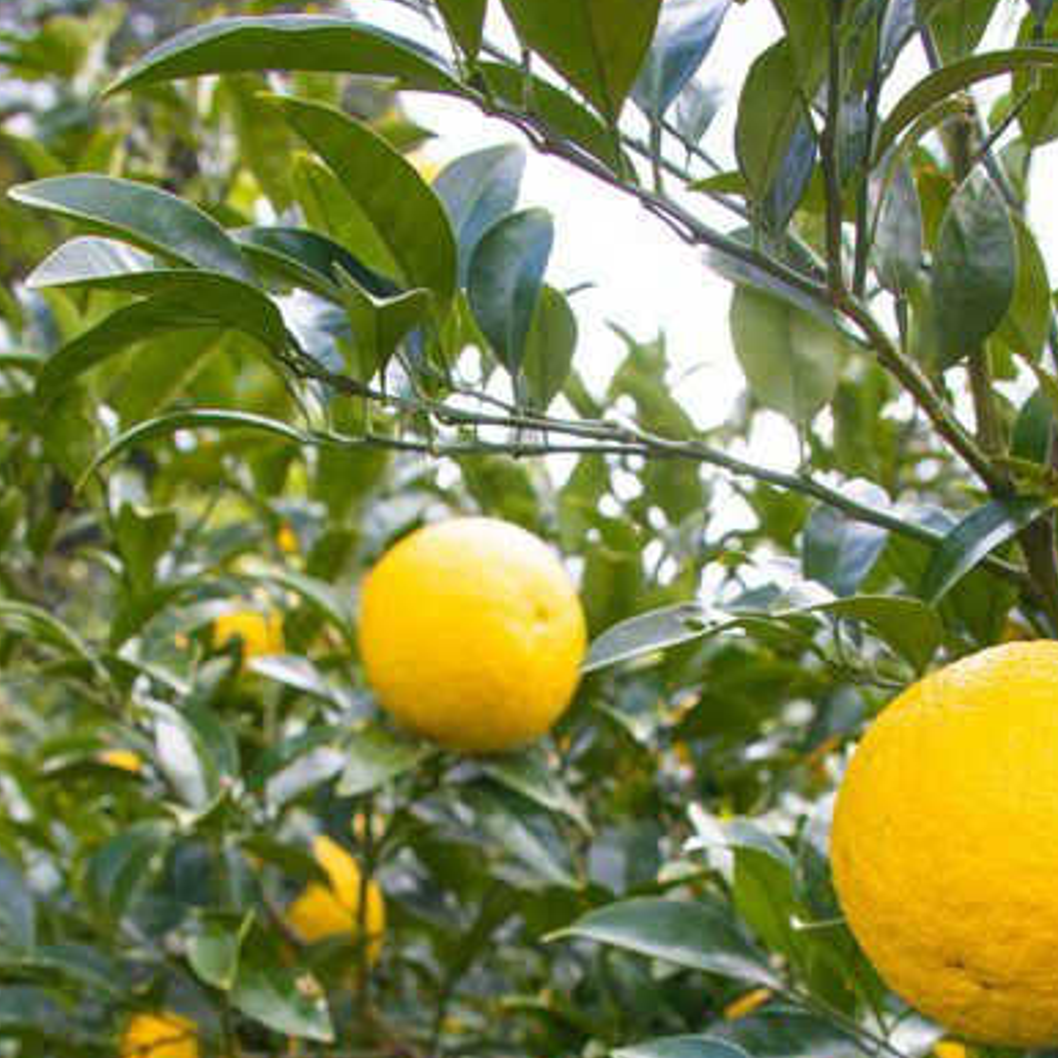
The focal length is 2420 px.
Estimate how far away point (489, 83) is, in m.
0.605
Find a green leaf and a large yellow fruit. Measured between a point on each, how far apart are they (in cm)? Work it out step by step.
Green leaf: at (291, 53), depth: about 59.2 cm
Large yellow fruit: at (1034, 845), depth: about 58.2 cm
Difference across the image: about 26.4 cm
Depth difference = 59.2 - 58.2 = 1.0 cm
Distance = sqrt(difference across the image^2 + depth difference^2) = sqrt(26.4^2 + 1.0^2) = 26.4 cm
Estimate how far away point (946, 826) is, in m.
0.592
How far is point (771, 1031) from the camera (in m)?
0.743
